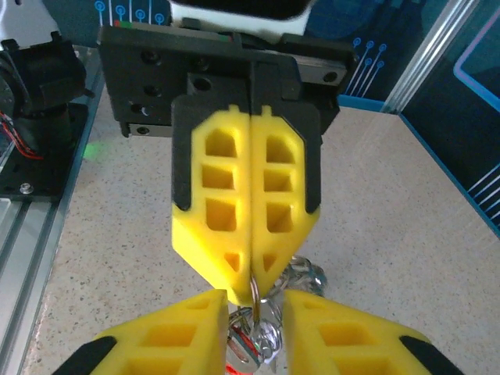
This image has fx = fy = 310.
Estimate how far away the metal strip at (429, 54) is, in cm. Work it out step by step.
Actual size ≈ 5.5 cm
Endpoints: (419, 47), (437, 60)
Size in pixels = √((437 − 419)² + (60 − 47)²) = 22 px
Depth = focal length × actual size / size in pixels = 310 × 5.5 / 22 = 77.5 cm
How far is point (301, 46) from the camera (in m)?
0.124
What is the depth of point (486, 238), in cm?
54.5
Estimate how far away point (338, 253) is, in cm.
43.2
